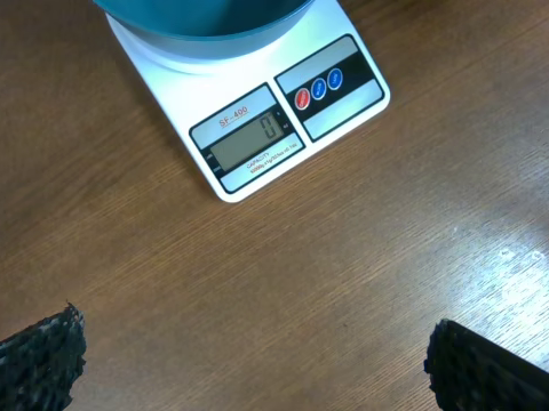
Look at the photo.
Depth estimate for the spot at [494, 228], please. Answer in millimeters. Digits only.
301

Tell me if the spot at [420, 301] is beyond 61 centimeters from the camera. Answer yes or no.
no

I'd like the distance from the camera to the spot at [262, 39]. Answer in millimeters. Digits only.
208

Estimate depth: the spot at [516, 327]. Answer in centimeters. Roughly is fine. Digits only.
30

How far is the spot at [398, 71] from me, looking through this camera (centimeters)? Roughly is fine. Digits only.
30

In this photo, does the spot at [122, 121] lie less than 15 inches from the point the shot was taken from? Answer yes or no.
yes

